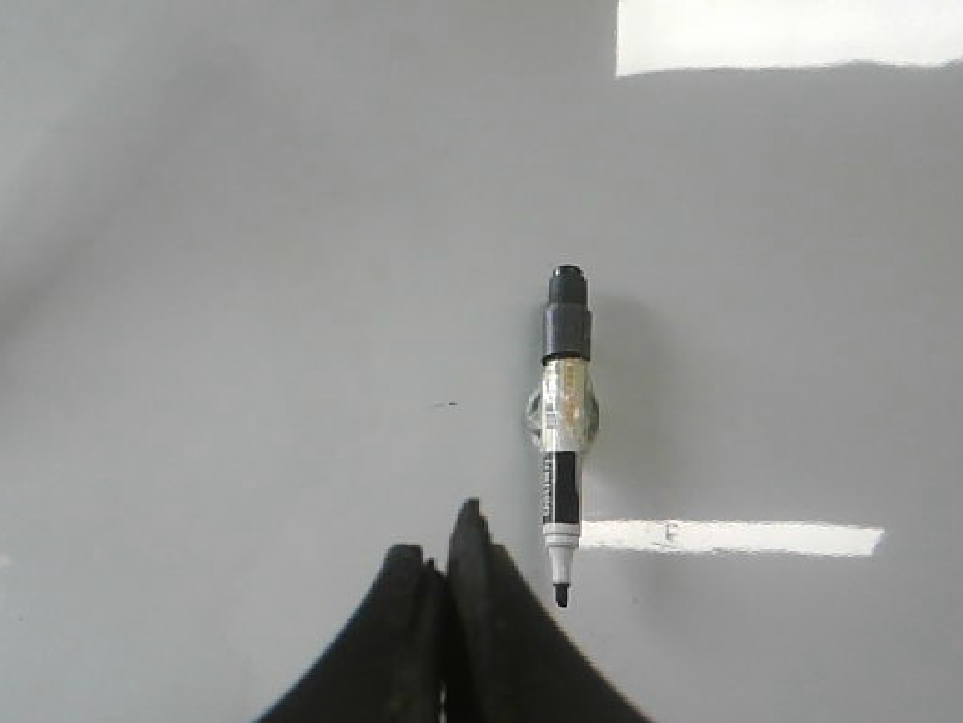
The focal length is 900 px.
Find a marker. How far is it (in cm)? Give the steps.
Location: (562, 415)
Edges: (563, 267), (563, 605)
Size in the image = 605 - 267 = 338 px
Real size ~ 13.6 cm
Depth = focal length * real size / size in the image = 900 * 13.6 / 338 = 36.2 cm
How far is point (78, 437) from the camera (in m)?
0.387
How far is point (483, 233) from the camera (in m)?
0.399
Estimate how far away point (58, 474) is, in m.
0.384
